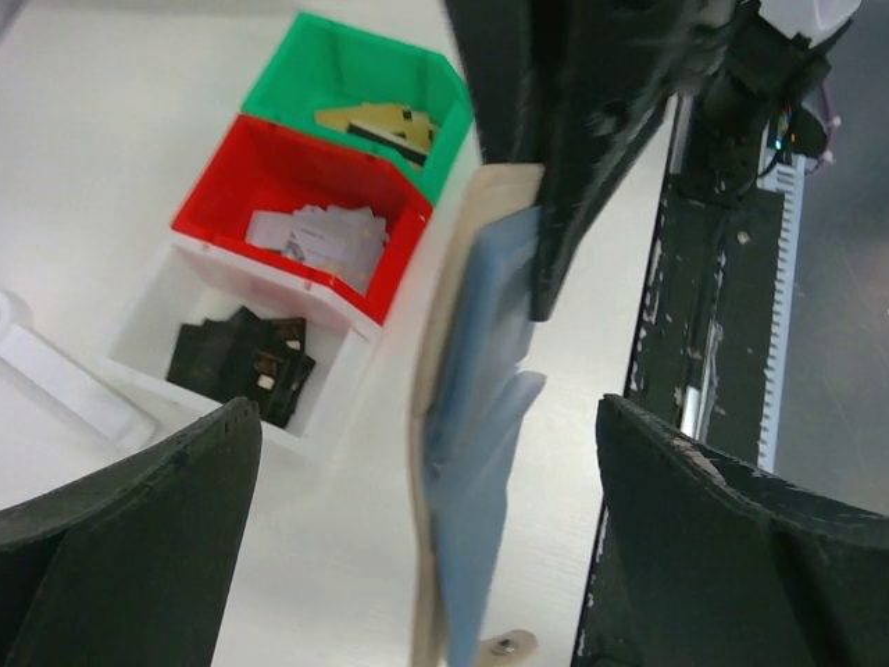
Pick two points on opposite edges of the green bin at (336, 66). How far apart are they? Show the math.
Real span ≈ 18.3 cm
Opposite edges: (275, 51), (462, 140)
Span in pixels = √((462 − 275)² + (140 − 51)²) = 207 px
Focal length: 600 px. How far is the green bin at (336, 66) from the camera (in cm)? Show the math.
Distance = focal length × real span ÷ span in pixels = 600 × 18.3 ÷ 207 = 53.0 cm
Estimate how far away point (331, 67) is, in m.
0.581
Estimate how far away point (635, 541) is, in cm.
12.0
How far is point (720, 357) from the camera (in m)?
0.521
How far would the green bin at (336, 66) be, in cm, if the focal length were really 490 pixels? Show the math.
Distance = focal length × real span ÷ span in pixels = 490 × 18.3 ÷ 207 = 43.3 cm
